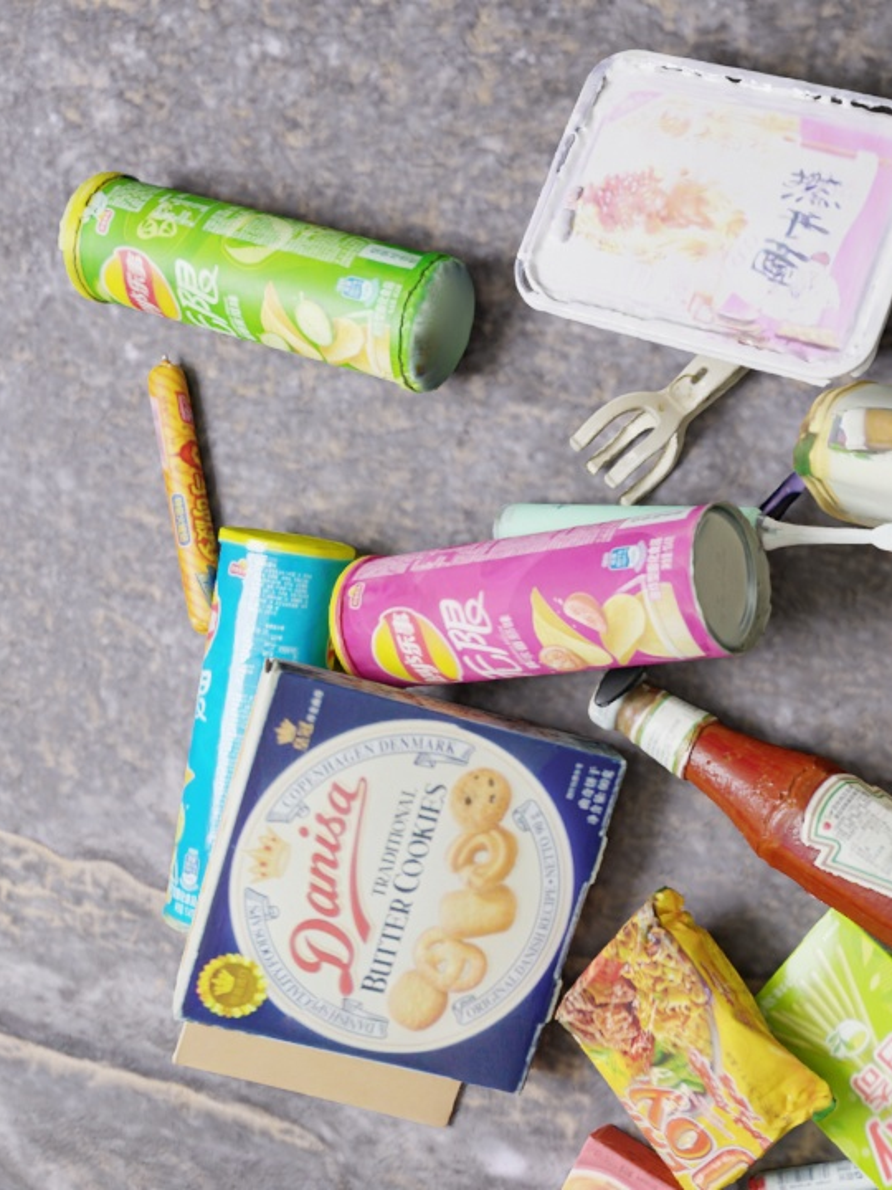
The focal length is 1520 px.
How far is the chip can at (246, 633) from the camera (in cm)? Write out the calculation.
Edge pixels: (241, 527), (182, 930)
Physical size parallel to the image plane: about 21.6 cm
Size in pixels = sqrt((241 - 182)^2 + (930 - 527)^2) = 407 px
Distance = focal length * physical size / size in pixels = 1520 * 21.6 / 407 = 80.7 cm
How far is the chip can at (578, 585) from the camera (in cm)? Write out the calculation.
Edge pixels: (330, 641), (768, 571)
Physical size parallel to the image plane: about 21.0 cm
Size in pixels = sqrt((768 - 330)^2 + (641 - 571)^2) = 444 px
Distance = focal length * physical size / size in pixels = 1520 * 21.0 / 444 = 71.9 cm
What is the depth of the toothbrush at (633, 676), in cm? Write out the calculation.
Edge pixels: (803, 481), (597, 705)
Physical size parallel to the image plane: about 14.6 cm
Size in pixels = sqrt((803 - 597)^2 + (705 - 481)^2) = 304 px
Distance = focal length * physical size / size in pixels = 1520 * 14.6 / 304 = 73.0 cm
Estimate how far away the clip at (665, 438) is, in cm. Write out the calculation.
Edge pixels: (611, 489), (736, 364)
Physical size parallel to the image plane: about 8.7 cm
Size in pixels = sqrt((736 - 611)^2 + (489 - 364)^2) = 177 px
Distance = focal length * physical size / size in pixels = 1520 * 8.7 / 177 = 74.7 cm
